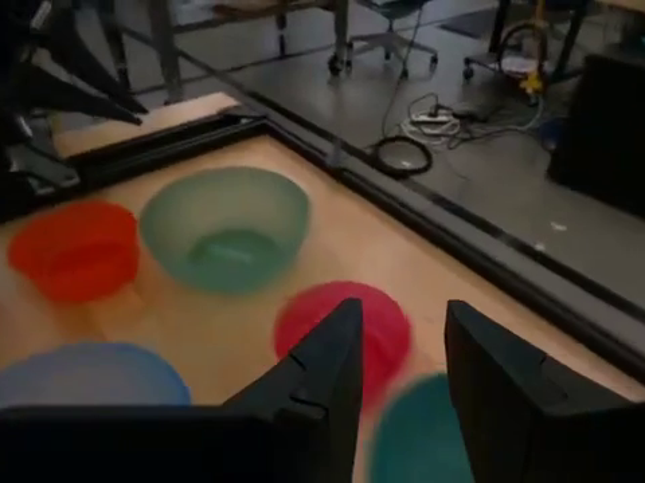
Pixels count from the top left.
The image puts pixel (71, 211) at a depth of 0.51 m.
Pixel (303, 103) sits 2.66 m from the camera.
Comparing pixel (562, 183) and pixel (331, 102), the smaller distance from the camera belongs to pixel (562, 183).
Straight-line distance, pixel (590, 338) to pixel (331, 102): 2.48 m.
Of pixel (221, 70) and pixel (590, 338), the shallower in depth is pixel (590, 338).
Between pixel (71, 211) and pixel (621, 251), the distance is 1.83 m.
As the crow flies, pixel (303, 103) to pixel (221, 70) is 0.78 m.
